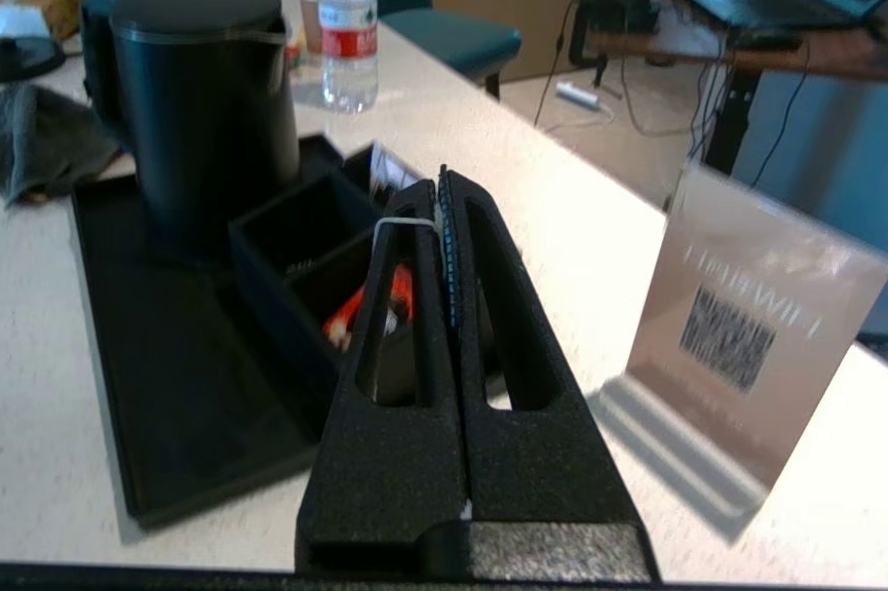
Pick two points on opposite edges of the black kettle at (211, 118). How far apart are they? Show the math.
True size ≈ 14.5 cm
Edge pixels: (108, 129), (293, 110)
Size in the image = √((293 − 108)² + (129 − 110)²) = 186 px
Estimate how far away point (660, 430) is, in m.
0.388
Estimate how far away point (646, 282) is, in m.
0.504
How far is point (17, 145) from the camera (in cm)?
63.9
